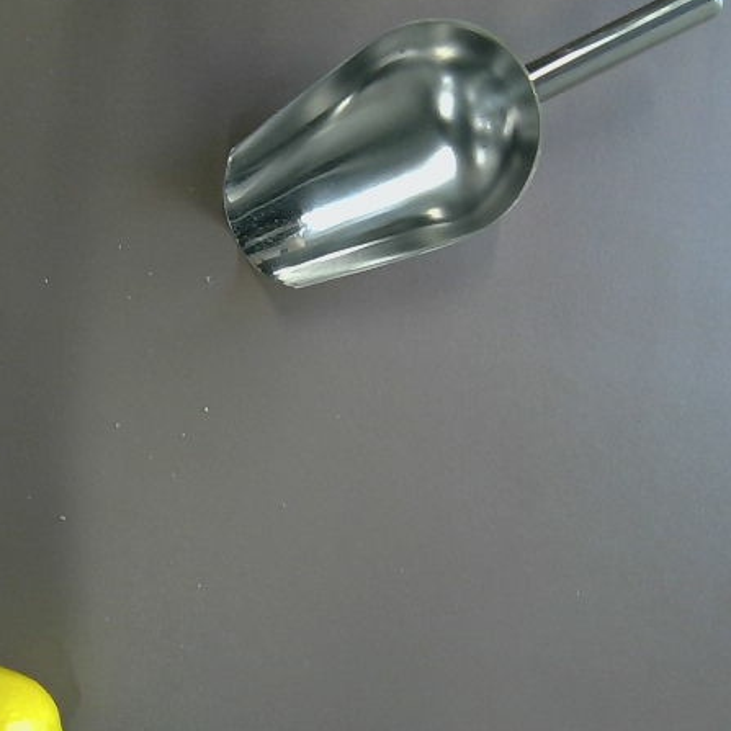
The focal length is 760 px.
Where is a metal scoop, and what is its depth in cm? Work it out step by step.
Location: (409, 147)
Edge pixels: (414, 23), (525, 183)
Size in the image = sqrt((525 - 414)^2 + (183 - 23)^2) = 195 px
Physical size: about 8.7 cm
Distance from the camera = focal length * physical size / size in the image = 760 * 8.7 / 195 = 33.9 cm
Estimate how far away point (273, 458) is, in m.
0.373
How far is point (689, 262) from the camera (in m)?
0.399
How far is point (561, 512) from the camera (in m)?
0.396
